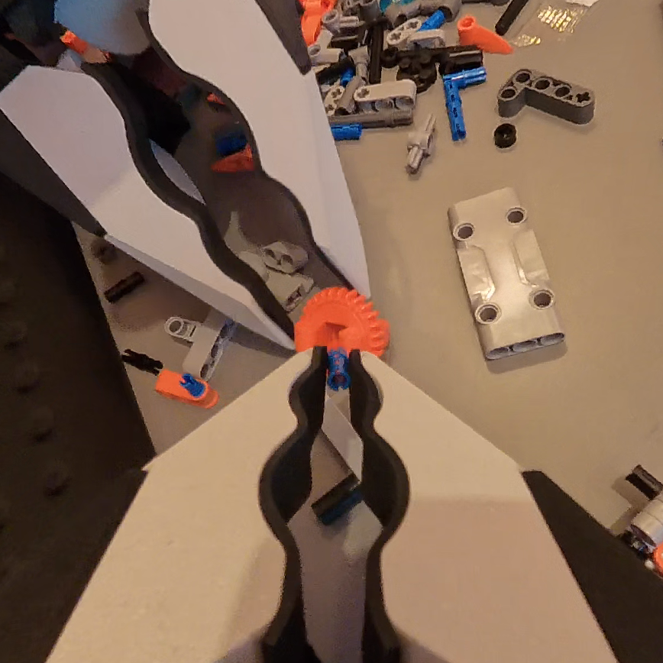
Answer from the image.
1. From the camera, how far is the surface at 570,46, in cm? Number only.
23.9
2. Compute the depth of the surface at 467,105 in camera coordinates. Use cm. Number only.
24.2
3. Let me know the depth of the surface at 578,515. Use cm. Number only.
8.4
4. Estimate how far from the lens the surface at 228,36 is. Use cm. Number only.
16.2
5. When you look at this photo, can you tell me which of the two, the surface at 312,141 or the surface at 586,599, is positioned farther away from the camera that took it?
surface at 312,141
